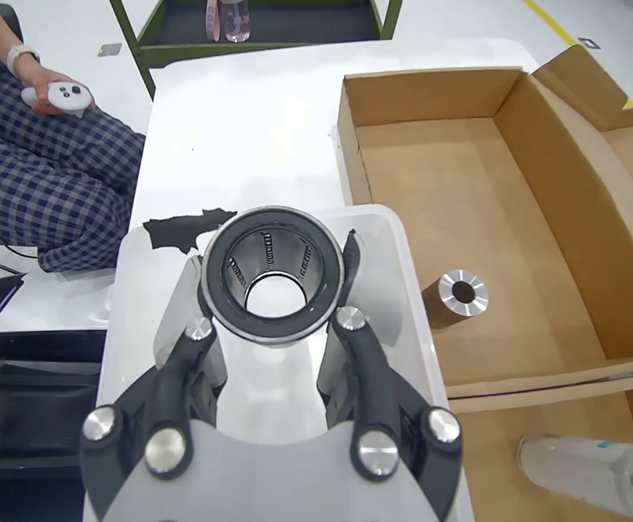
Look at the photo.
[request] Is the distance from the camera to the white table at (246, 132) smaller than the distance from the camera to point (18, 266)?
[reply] Yes.
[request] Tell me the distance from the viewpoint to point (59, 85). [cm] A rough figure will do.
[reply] Maybe 42 cm.
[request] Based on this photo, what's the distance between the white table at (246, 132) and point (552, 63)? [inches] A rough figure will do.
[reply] That's roughly 15 in.
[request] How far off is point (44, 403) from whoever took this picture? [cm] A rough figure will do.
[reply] It's roughly 46 cm from the lens.
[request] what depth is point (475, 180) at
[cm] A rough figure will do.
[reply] 34 cm or so.
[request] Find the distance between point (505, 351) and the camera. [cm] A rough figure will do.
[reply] Depth: 26 cm.
